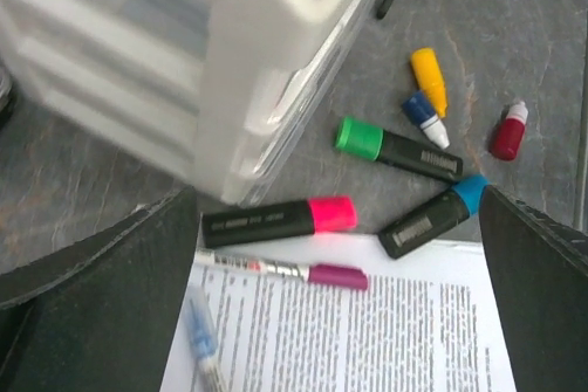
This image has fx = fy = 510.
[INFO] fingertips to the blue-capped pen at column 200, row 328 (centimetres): 20
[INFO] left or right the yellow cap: right
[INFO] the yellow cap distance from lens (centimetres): 43
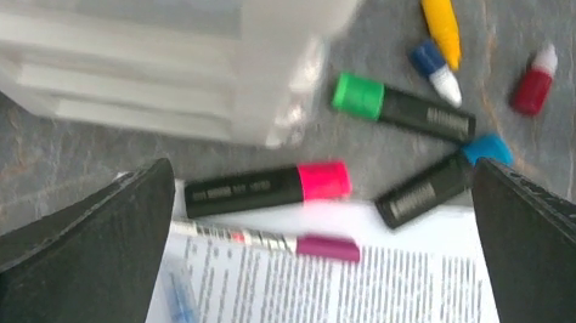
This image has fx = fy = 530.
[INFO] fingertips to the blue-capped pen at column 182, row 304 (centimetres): 20
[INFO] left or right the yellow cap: right
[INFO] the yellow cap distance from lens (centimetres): 39
